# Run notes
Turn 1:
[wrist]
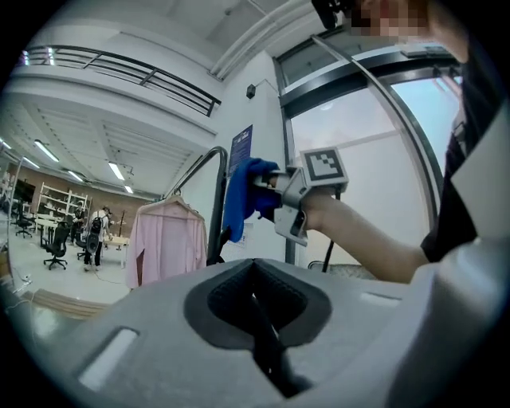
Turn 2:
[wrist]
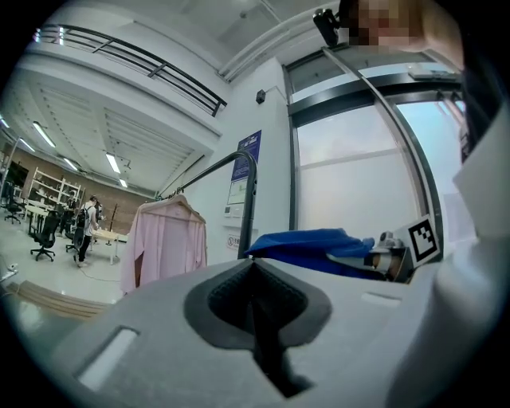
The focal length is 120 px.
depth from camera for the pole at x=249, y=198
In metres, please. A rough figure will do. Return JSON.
{"result_m": 0.3}
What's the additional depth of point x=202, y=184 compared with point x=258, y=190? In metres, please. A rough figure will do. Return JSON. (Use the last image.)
{"result_m": 0.7}
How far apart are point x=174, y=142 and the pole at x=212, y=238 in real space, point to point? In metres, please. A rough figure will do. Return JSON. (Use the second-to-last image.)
{"result_m": 1.8}
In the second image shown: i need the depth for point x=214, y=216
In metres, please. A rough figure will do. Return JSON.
{"result_m": 1.1}
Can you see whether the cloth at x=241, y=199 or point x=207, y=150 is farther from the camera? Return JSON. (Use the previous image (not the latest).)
{"result": "point x=207, y=150"}
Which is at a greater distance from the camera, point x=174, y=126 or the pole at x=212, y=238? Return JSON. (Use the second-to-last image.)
{"result": "point x=174, y=126"}
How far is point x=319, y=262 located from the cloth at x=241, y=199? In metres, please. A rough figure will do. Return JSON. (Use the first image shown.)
{"result_m": 0.8}
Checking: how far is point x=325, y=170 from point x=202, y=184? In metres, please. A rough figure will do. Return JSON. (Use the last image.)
{"result_m": 1.5}
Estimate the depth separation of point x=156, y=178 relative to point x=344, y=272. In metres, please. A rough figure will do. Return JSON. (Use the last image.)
{"result_m": 3.1}
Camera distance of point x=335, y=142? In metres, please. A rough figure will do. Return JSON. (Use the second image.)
{"result_m": 0.9}
